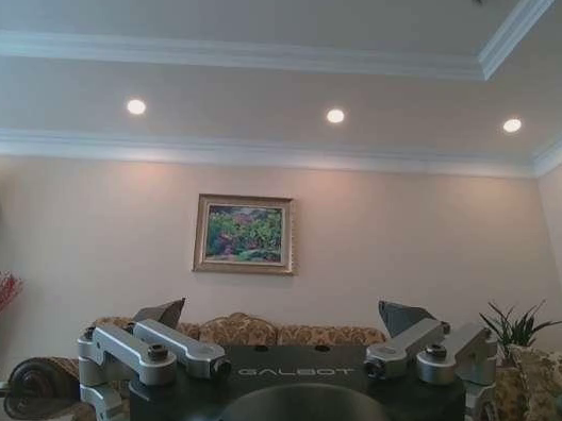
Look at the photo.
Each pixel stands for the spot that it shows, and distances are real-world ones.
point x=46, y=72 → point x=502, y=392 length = 310 centimetres
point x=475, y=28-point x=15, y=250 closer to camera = point x=475, y=28
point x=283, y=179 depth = 338 centimetres
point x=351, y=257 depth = 319 centimetres
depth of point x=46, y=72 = 265 centimetres
